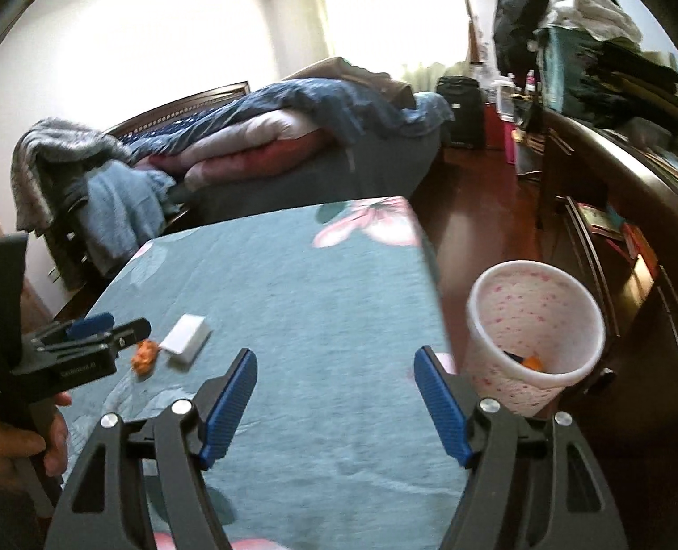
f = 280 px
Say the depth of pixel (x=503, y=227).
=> around 122.8 cm
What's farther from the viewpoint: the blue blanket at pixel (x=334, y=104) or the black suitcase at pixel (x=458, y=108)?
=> the black suitcase
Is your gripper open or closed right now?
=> My gripper is open, with its two blue-padded fingers spread apart.
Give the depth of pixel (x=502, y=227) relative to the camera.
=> around 123.6 cm
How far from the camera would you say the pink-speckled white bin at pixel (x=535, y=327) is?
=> around 41.6 cm
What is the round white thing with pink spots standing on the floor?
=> It is a trash bin.
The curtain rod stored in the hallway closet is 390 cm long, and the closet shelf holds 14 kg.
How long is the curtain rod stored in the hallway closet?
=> 390 cm
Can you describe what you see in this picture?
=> I see a bedroom with a flowered cloth-covered surface holding a small white block and an orange item, a hand holding another gripper at the left, a bed piled with bedding behind, and a bin beside dark wooden furniture at the right.
